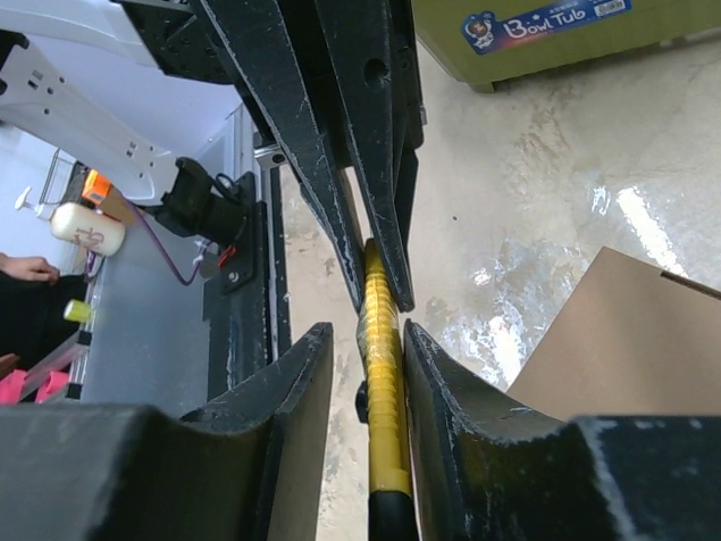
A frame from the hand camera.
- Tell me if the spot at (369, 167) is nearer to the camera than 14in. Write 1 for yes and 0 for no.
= 1
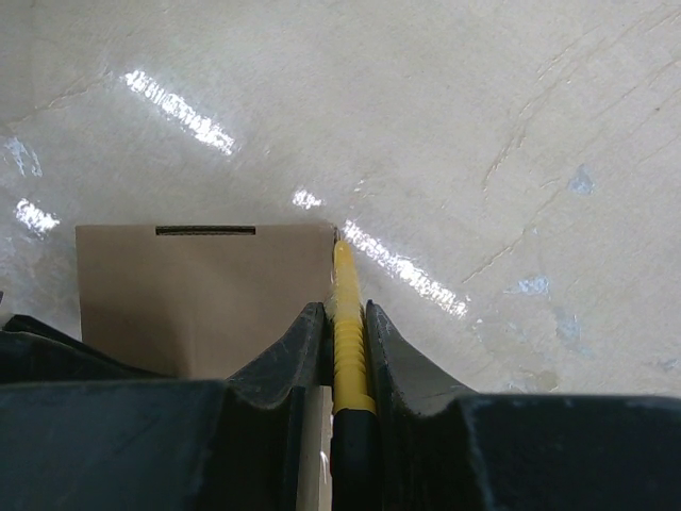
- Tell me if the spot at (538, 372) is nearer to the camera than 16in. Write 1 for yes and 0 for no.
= 1
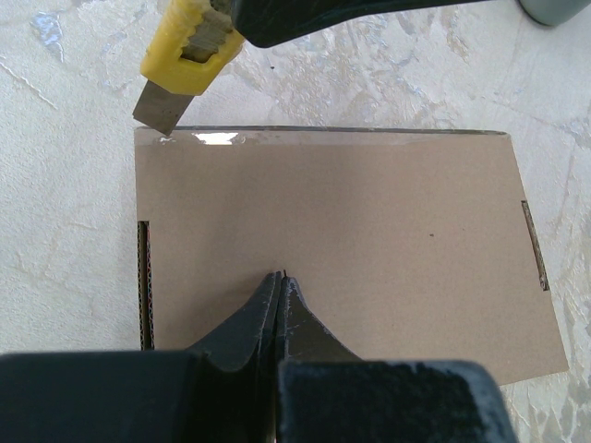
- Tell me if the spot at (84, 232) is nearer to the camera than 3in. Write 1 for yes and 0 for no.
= 0
